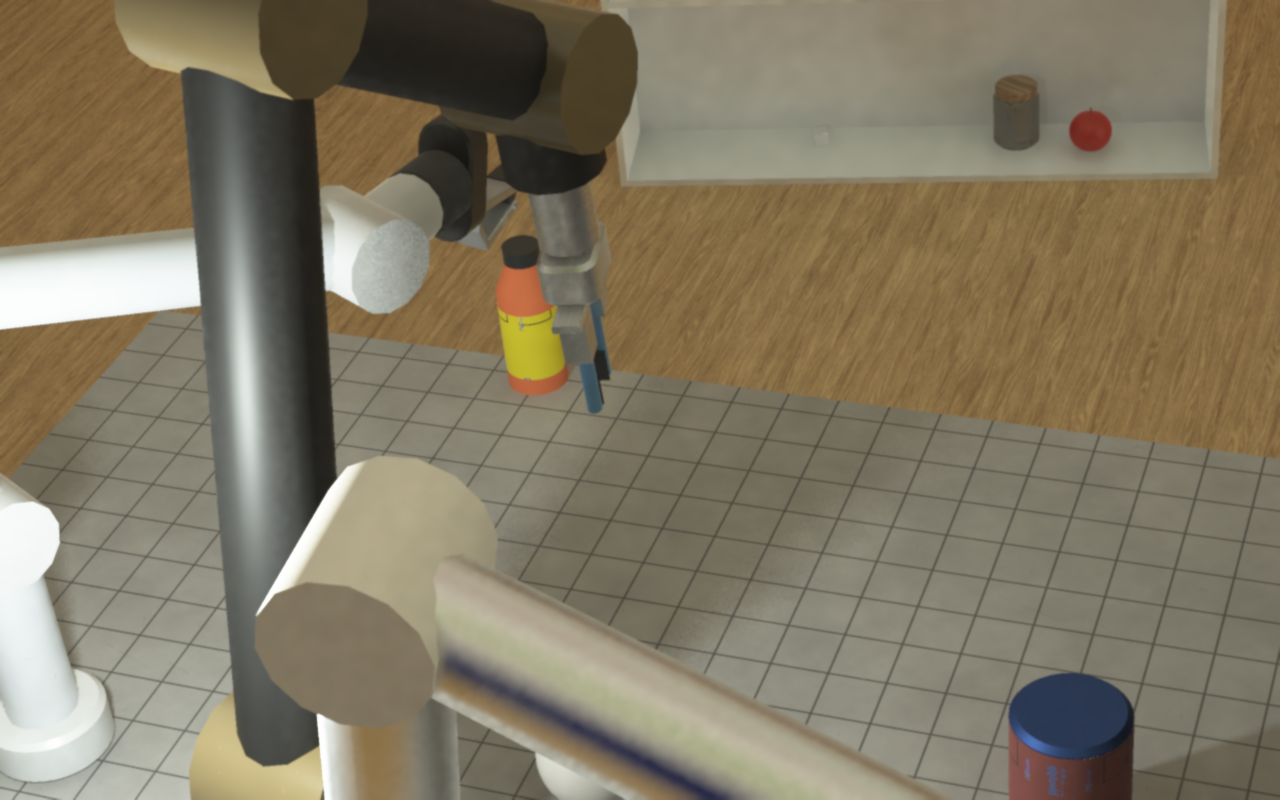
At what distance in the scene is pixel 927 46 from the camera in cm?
363.8

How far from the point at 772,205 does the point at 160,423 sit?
68.19 inches

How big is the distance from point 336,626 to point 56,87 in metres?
3.151

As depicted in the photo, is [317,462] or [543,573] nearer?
[317,462]

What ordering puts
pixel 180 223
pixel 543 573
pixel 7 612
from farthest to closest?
pixel 180 223
pixel 543 573
pixel 7 612

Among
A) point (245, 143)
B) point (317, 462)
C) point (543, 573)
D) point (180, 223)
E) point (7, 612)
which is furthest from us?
point (180, 223)

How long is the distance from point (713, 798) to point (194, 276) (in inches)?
22.12

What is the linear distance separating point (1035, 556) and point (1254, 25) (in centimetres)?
237.4

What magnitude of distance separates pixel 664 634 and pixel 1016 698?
322mm

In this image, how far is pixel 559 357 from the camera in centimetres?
196.0

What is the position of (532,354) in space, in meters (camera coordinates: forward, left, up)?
(1.945, 0.085, 0.036)

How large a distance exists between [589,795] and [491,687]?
1.389ft

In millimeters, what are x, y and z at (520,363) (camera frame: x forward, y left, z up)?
(1953, 95, 29)

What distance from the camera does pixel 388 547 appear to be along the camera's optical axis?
1148 millimetres

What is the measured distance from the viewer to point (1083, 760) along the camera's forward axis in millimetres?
1429

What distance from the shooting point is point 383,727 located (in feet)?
3.922

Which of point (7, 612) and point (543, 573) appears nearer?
point (7, 612)

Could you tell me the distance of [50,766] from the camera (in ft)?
5.370

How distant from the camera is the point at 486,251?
3555mm

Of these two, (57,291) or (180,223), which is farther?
(180,223)

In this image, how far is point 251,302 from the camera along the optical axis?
1295mm

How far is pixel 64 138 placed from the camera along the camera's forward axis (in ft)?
12.991

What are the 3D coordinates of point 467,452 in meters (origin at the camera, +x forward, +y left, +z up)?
(1.912, 0.135, -0.041)
